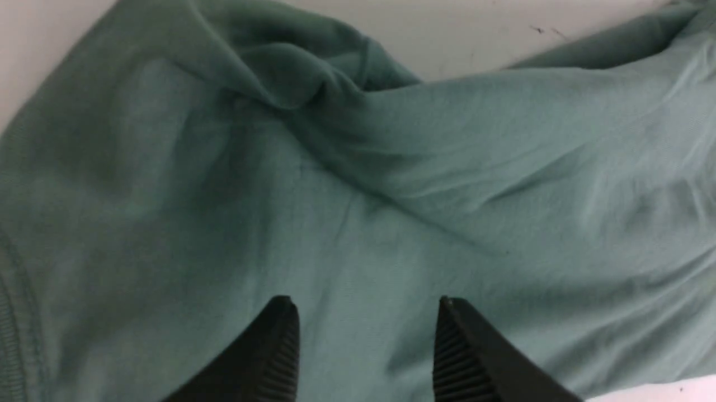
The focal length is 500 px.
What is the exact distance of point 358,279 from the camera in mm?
194

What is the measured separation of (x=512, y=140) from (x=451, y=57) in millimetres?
41

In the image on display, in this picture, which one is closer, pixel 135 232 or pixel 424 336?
pixel 135 232

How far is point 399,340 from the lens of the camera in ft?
0.682

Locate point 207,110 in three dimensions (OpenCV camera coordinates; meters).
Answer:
(-0.048, -0.030, 0.159)

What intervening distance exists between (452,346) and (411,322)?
108mm

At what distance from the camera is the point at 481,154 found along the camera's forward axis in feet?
0.645

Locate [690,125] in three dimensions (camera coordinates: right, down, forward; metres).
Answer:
(0.165, -0.041, 0.254)

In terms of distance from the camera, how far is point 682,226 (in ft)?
0.888

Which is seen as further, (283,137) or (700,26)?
(700,26)

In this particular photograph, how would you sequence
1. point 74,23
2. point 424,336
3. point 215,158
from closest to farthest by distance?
point 74,23 → point 215,158 → point 424,336

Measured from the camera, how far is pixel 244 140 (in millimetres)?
167

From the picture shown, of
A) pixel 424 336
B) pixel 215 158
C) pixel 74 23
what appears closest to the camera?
pixel 74 23

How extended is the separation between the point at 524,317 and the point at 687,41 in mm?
148

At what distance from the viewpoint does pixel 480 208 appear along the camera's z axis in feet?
0.689

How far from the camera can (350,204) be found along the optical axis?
0.613 feet

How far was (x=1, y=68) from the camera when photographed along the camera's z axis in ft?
0.423

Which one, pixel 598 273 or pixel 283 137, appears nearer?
pixel 283 137

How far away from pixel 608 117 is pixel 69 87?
20.5 centimetres

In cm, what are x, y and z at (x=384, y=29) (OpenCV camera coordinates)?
(0.8, -6.1, 17.4)

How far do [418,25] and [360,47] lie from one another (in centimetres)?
2.6

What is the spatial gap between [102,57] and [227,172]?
4.9 cm

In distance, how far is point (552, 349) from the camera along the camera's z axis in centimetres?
25.0
